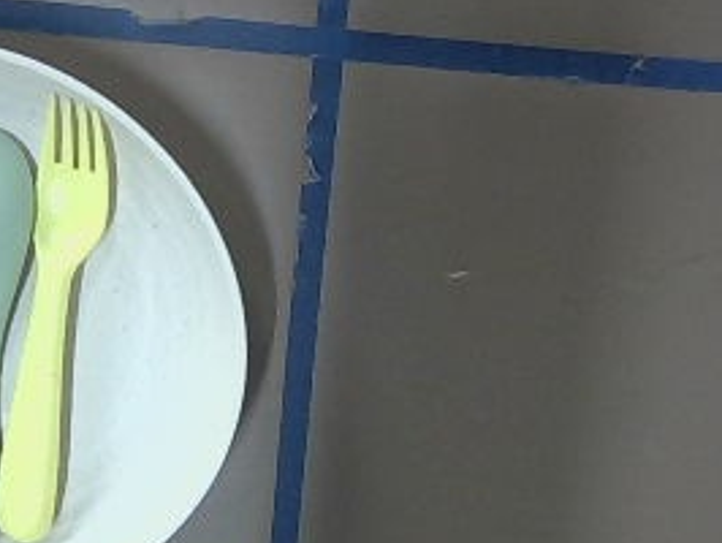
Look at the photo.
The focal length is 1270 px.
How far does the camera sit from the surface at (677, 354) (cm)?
44.1 centimetres
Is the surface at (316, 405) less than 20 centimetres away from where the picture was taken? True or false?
False
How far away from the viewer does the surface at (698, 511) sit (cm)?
45.8 centimetres
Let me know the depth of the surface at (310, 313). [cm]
43.6 centimetres
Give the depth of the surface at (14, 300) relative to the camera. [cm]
42.7 centimetres
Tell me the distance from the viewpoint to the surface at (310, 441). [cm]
44.9 centimetres
